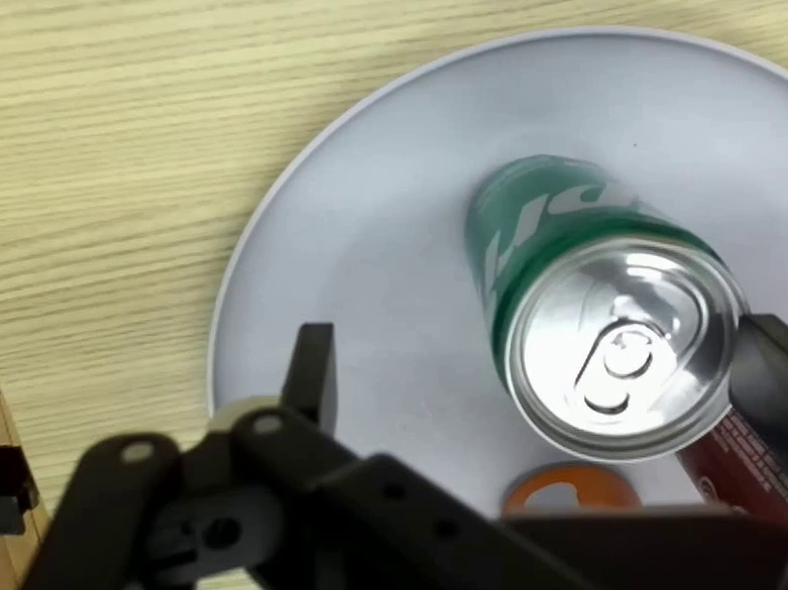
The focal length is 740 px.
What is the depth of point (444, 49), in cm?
24.6
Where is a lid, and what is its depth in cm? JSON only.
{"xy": [618, 345], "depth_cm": 16.0}
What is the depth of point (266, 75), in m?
0.250
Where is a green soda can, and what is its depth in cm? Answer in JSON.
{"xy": [610, 295], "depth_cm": 15.7}
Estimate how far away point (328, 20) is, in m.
0.244
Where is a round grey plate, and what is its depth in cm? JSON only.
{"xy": [732, 143], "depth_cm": 24.8}
